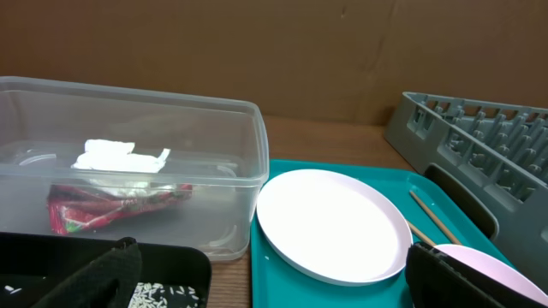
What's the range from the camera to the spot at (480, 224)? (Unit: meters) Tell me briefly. From the lens, the spot at (480, 224) is about 0.381 meters away.
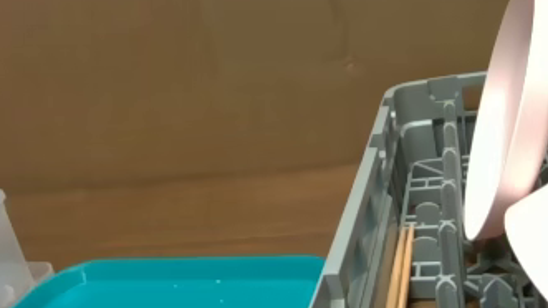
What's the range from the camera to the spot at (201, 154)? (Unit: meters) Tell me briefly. From the lens, the spot at (201, 154) is about 0.704 meters away.
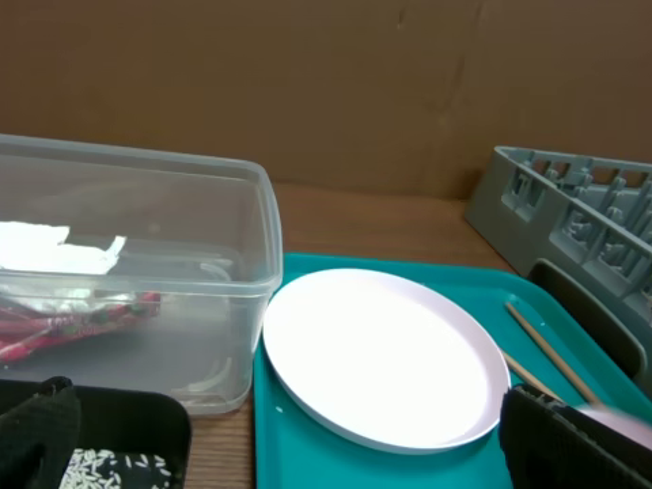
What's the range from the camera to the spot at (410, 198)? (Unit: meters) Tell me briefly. From the lens, the spot at (410, 198) is about 0.661 meters away.
